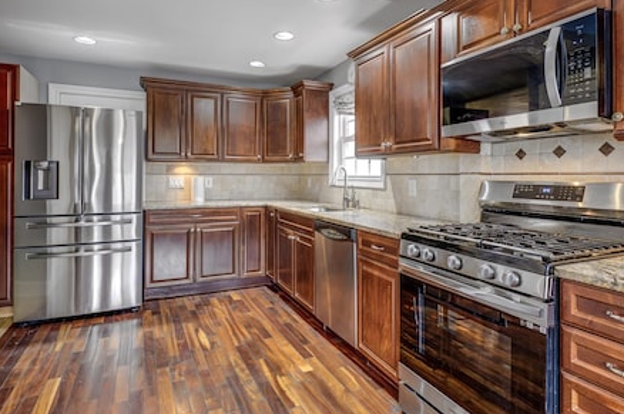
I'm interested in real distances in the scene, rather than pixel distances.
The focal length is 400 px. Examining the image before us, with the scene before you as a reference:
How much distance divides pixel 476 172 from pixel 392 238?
736 millimetres

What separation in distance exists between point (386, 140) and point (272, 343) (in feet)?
5.43

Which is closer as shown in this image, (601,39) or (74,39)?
(601,39)

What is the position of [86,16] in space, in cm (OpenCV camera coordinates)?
(-166, -141, 288)

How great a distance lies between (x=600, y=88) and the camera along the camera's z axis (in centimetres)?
150

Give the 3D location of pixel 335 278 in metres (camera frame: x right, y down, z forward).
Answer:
(0.17, 0.50, 2.87)

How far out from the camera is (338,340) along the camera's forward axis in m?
2.96

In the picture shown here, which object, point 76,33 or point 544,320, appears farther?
point 76,33

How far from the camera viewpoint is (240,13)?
2.85 metres

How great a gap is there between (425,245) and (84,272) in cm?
289

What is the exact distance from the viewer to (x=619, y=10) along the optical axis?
4.76 ft

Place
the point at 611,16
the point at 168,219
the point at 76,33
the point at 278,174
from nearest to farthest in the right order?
the point at 611,16
the point at 76,33
the point at 168,219
the point at 278,174

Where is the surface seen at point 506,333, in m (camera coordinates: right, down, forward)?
(0.74, 0.48, 1.55)

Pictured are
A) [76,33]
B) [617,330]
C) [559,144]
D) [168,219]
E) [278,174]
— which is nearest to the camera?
[617,330]

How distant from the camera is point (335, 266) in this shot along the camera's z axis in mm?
2866

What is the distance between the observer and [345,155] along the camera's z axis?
4.19 metres

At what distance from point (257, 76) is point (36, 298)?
3119 millimetres

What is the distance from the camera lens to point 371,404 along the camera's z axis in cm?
219

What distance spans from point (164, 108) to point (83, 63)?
934 millimetres

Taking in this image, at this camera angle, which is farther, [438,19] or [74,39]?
[74,39]

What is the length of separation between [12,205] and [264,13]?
264 centimetres

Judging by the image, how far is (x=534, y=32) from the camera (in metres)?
1.67

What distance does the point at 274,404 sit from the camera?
7.14 ft
